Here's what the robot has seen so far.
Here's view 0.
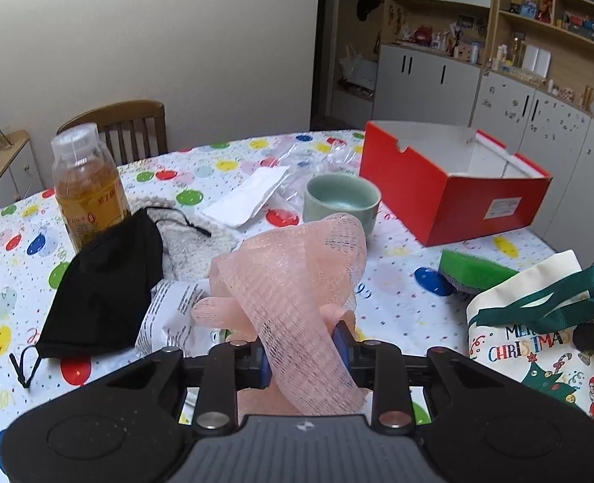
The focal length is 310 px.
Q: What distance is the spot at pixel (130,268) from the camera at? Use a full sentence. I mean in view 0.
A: The camera sees the spot at pixel (130,268) at a depth of 24.6cm.
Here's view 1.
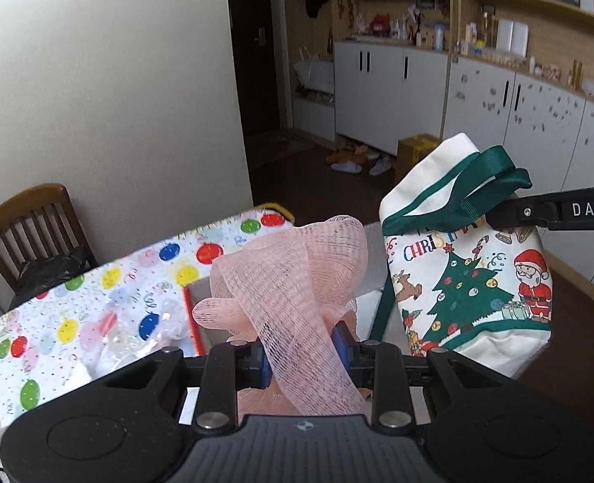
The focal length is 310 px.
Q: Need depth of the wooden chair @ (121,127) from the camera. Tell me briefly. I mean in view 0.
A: The camera is separated from the wooden chair @ (121,127) by 100.3cm.
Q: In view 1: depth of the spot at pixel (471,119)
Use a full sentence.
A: Relative to the camera, the spot at pixel (471,119) sits at a depth of 144.6cm.
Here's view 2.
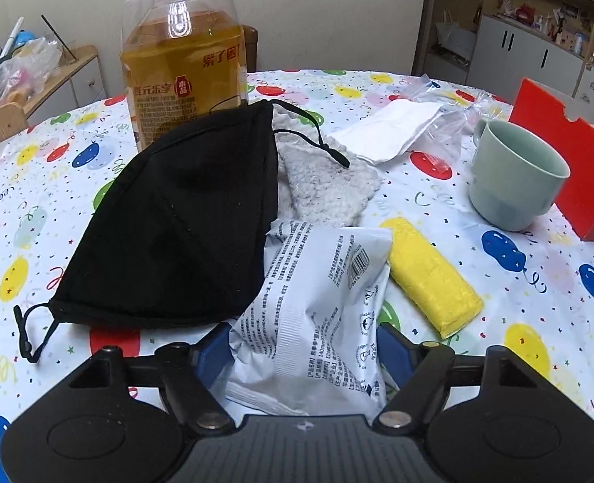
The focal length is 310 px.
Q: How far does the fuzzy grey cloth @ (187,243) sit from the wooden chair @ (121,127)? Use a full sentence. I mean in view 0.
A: The distance separating the wooden chair @ (121,127) and the fuzzy grey cloth @ (187,243) is roughly 97.4cm.
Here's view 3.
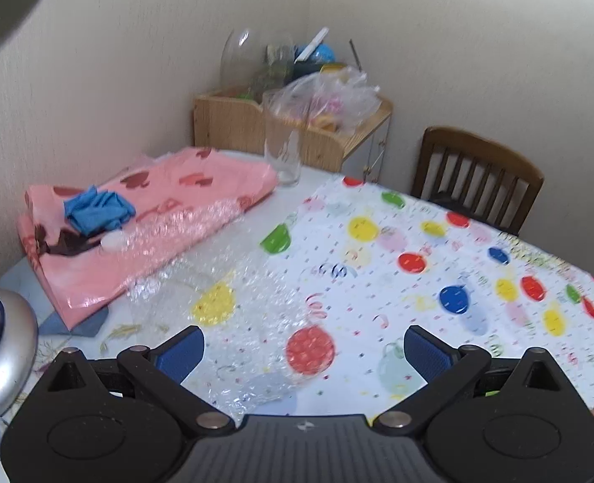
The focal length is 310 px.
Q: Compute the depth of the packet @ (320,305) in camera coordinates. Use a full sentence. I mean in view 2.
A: Seen from the camera, the packet @ (320,305) lies at a depth of 12.5cm.
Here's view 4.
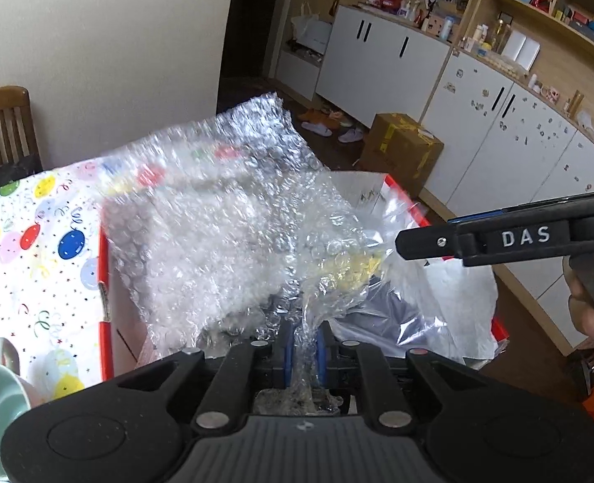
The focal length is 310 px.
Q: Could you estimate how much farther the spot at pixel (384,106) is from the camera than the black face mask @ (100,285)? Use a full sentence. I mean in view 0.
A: Relative to the camera, the spot at pixel (384,106) is deeper than the black face mask @ (100,285) by 224.9cm.
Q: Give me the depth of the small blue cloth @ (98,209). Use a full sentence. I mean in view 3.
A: Looking through the camera, the small blue cloth @ (98,209) is about 33.3cm away.
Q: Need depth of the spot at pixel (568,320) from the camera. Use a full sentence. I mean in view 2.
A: The range from the camera to the spot at pixel (568,320) is 16.9cm.
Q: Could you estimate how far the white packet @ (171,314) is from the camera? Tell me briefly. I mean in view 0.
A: The camera is separated from the white packet @ (171,314) by 22.8cm.
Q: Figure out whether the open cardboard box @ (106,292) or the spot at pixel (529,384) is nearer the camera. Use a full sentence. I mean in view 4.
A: Depth-wise, of the spot at pixel (529,384) and the open cardboard box @ (106,292), the nearer is the open cardboard box @ (106,292).
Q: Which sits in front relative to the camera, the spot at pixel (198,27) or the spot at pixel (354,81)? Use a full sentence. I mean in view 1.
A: Of the spot at pixel (198,27) and the spot at pixel (354,81), the one in front from the camera's view is the spot at pixel (198,27).
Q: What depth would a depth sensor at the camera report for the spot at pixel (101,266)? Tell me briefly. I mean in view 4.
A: The spot at pixel (101,266) is at a depth of 16.9cm.
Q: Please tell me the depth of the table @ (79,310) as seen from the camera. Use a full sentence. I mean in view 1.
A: From where the picture was taken, the table @ (79,310) is about 38.6cm away.
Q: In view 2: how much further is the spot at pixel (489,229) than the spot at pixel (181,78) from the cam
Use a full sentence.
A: The spot at pixel (489,229) is farther from the camera than the spot at pixel (181,78) by 11.5cm.
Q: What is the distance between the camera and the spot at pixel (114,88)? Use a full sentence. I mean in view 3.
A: Seen from the camera, the spot at pixel (114,88) lies at a depth of 40.6cm.
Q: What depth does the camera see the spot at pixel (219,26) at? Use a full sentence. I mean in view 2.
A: The spot at pixel (219,26) lies at roughly 11.2cm from the camera.
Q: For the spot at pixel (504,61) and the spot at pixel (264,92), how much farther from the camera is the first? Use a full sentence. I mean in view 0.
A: The distance from the camera to the spot at pixel (504,61) exceeds that to the spot at pixel (264,92) by 22.3cm.
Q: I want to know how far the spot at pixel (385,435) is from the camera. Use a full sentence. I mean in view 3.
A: Measured from the camera, the spot at pixel (385,435) is 5.2cm away.
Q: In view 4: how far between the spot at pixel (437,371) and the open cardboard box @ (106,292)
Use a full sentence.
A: The real-world distance between the spot at pixel (437,371) and the open cardboard box @ (106,292) is approximately 17.9cm.
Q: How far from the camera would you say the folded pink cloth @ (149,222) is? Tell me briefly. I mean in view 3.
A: The folded pink cloth @ (149,222) is at a depth of 34.5cm.
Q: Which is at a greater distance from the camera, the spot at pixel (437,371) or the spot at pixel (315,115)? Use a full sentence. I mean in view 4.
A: Between the spot at pixel (315,115) and the spot at pixel (437,371), the one that lies farther from the camera is the spot at pixel (315,115).
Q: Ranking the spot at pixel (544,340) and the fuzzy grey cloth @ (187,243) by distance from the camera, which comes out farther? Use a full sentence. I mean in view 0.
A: As for the spot at pixel (544,340) and the fuzzy grey cloth @ (187,243), the farther away is the fuzzy grey cloth @ (187,243).
